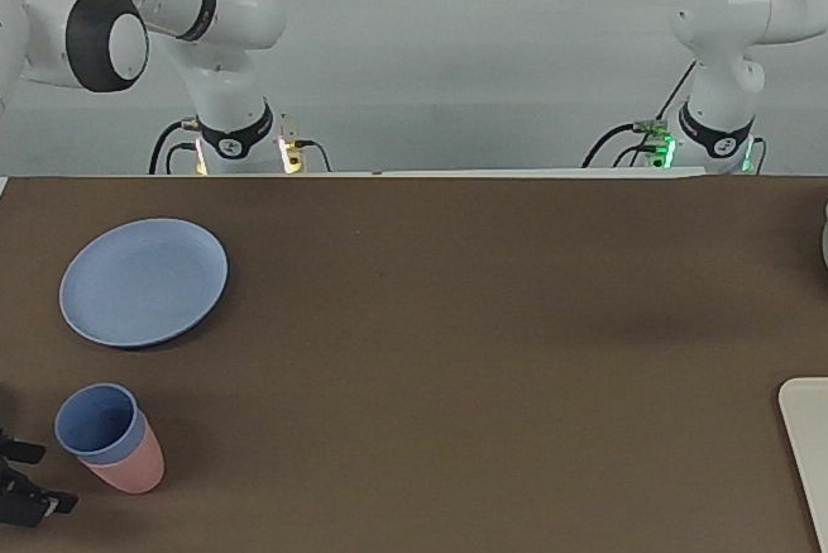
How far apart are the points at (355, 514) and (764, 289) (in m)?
0.65
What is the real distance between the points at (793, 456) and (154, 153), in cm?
120.0
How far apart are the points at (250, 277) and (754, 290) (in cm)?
72.7
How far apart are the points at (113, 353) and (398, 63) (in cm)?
103.5
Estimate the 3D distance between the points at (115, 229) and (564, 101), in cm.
114.5
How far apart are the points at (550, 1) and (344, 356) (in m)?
1.04
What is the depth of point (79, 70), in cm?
80.9
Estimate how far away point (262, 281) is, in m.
1.12
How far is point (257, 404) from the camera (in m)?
1.00
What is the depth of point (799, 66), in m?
1.85
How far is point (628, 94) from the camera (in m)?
1.90
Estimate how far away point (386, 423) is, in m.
0.99
